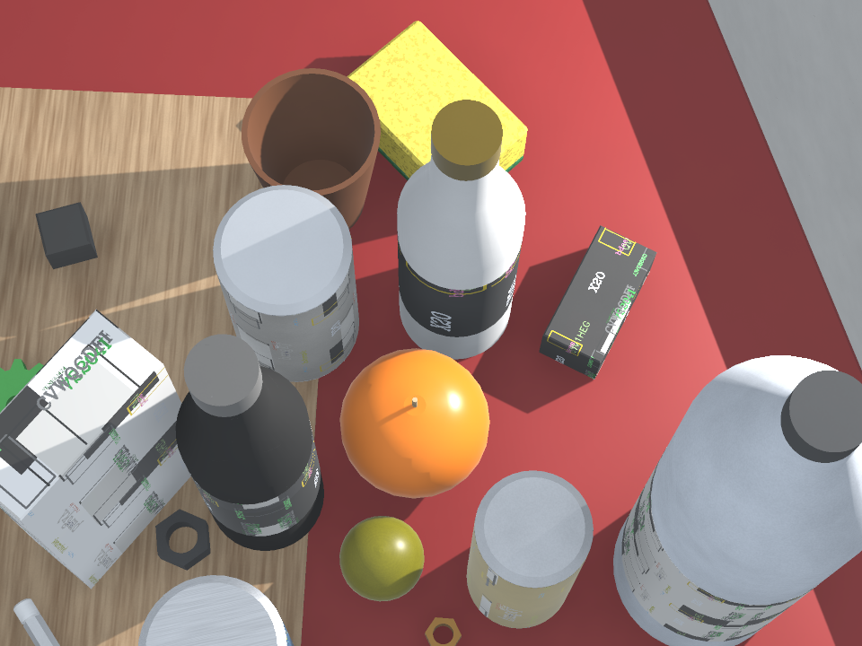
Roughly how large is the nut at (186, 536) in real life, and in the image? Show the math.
Actual span: about 2.9 cm
Opposite edges: (159, 556), (206, 523)
Span in pixels = sqrt((206 - 159)^2 + (556 - 523)^2) = 57 px
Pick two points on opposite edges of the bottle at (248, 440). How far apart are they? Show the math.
Actual span: about 5.8 cm
Opposite edges: (188, 471), (306, 412)
Span in pixels = sqrt((306 - 188)^2 + (471 - 412)^2) = 132 px
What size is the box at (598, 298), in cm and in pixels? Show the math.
Actual span: about 7.4 cm
Opposite edges: (565, 364), (629, 238)
Span in pixels = sqrt((629 - 565)^2 + (364 - 238)^2) = 141 px
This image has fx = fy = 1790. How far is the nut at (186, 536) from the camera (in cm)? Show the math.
Depth = focal length * actual span / span in pixels = 1790 * 2.9 / 57 = 91.1 cm
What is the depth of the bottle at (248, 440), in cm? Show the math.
Depth = focal length * actual span / span in pixels = 1790 * 5.8 / 132 = 78.7 cm
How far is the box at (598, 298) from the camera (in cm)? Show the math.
Depth = focal length * actual span / span in pixels = 1790 * 7.4 / 141 = 93.9 cm
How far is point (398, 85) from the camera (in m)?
0.964
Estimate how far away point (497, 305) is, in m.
0.896
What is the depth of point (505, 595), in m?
0.827
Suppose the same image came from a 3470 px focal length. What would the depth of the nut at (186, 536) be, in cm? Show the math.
Depth = focal length * actual span / span in pixels = 3470 * 2.9 / 57 = 176.5 cm
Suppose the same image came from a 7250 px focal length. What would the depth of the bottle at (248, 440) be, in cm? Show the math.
Depth = focal length * actual span / span in pixels = 7250 * 5.8 / 132 = 318.6 cm
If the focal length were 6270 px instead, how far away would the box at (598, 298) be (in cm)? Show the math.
Depth = focal length * actual span / span in pixels = 6270 * 7.4 / 141 = 329.1 cm
